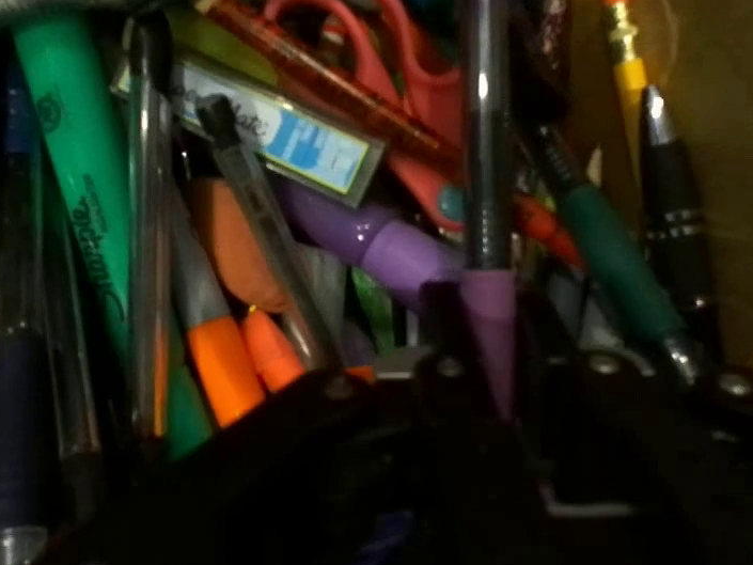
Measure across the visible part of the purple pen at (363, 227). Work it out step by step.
True span ≈ 1.5 cm
Opposite edges: (343, 261), (376, 206)
Span in pixels = √((376 − 343)² + (261 − 206)²) = 64 px
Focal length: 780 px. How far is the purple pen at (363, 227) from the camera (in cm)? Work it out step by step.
Depth = focal length × true span ÷ span in pixels = 780 × 1.5 ÷ 64 = 18.3 cm
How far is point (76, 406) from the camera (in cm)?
15.3
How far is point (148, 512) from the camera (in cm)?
9.4
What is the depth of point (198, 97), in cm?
18.5
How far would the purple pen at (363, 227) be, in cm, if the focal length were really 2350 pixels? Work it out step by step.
Depth = focal length × true span ÷ span in pixels = 2350 × 1.5 ÷ 64 = 55.1 cm
